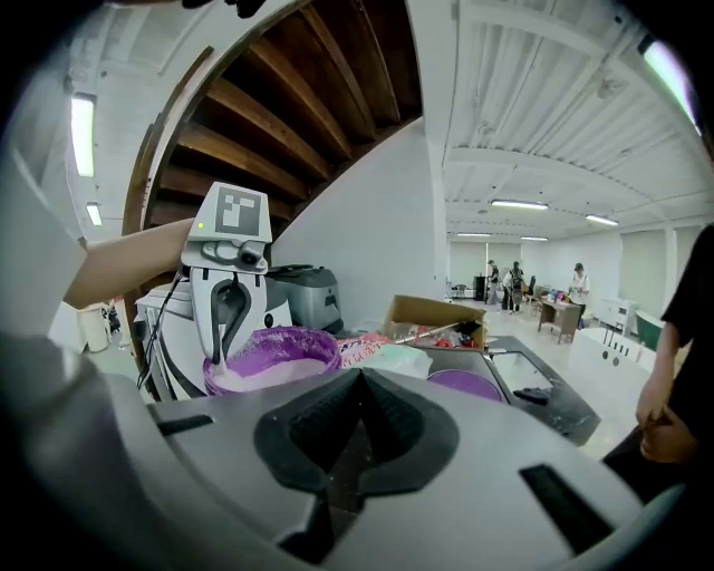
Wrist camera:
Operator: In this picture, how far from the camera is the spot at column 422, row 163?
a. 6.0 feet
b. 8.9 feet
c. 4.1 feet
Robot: c.
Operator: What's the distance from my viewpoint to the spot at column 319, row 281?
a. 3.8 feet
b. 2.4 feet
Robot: a.
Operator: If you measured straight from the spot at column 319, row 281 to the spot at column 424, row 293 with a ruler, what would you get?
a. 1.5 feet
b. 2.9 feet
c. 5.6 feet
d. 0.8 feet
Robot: b.
